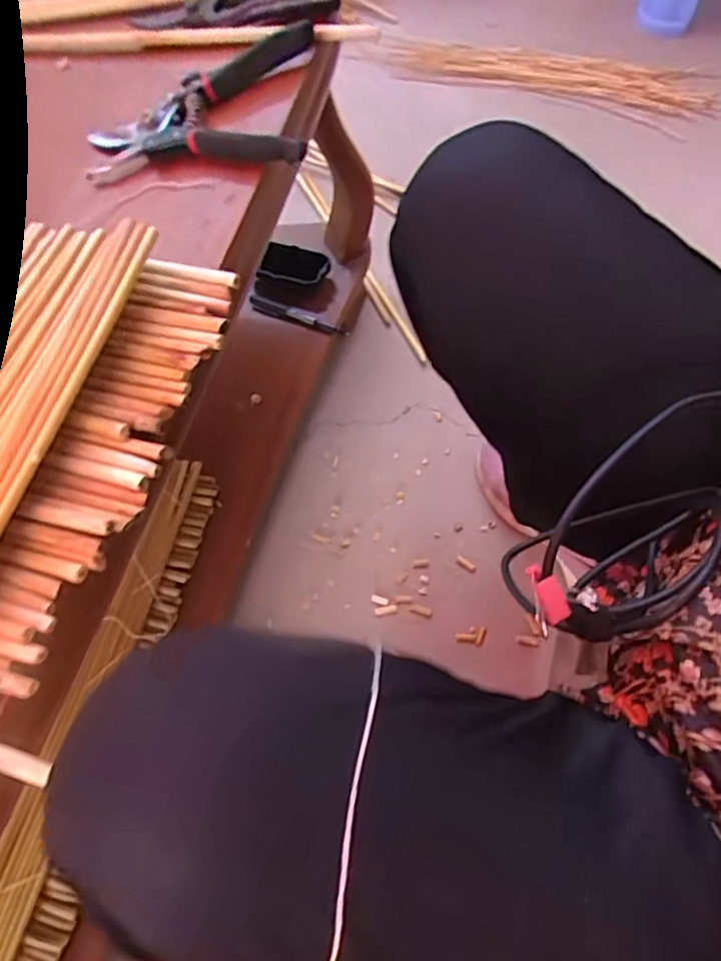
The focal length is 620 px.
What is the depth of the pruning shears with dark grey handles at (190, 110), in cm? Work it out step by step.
Endpoints: (89, 171), (307, 146)
Real span ≈ 17.1 cm
Apparent span = √((307 − 89)² + (171 − 146)²) = 219 px
Depth = focal length × real span ÷ apparent span = 620 × 17.1 ÷ 219 = 48.4 cm
